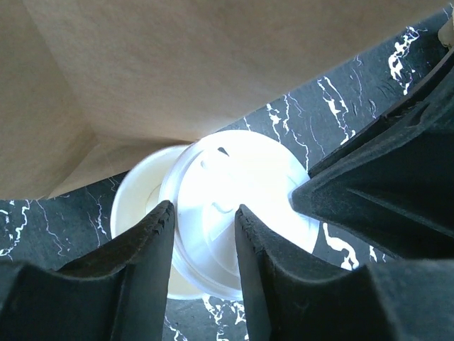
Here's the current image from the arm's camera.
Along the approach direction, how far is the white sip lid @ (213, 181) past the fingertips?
The white sip lid @ (213, 181) is 1.3 cm ahead.

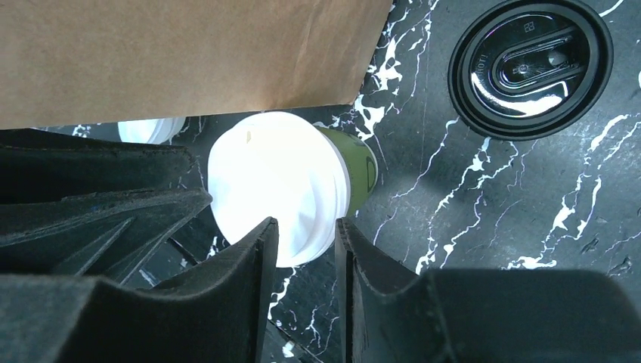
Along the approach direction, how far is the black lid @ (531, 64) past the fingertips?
The black lid @ (531, 64) is 9.8 cm ahead.

